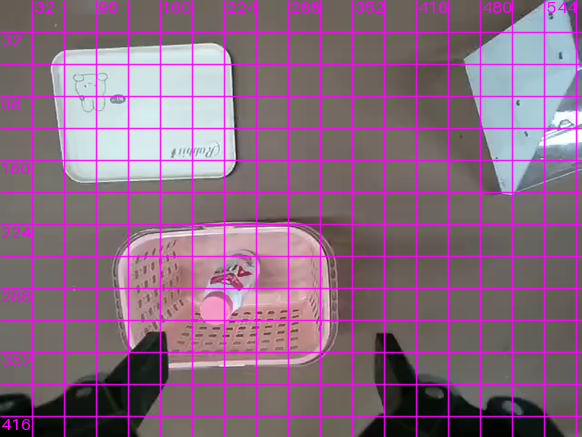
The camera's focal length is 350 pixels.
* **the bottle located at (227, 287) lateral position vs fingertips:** left: 3.2 in
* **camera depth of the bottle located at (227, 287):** 18.3 in
